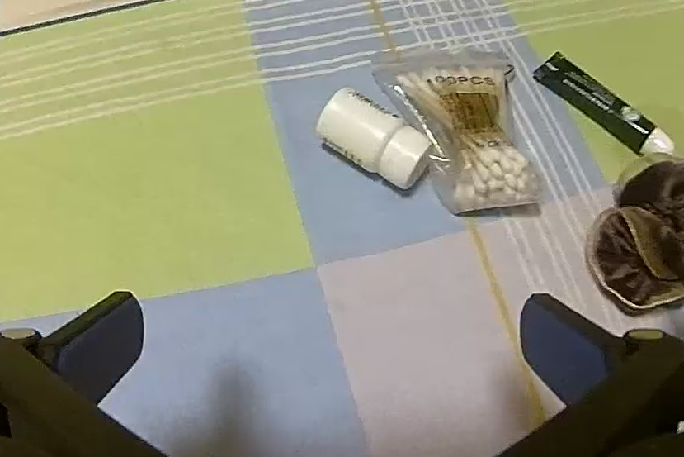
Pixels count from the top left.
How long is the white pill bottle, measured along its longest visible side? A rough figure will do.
5 cm.

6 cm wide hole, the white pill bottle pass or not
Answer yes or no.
yes

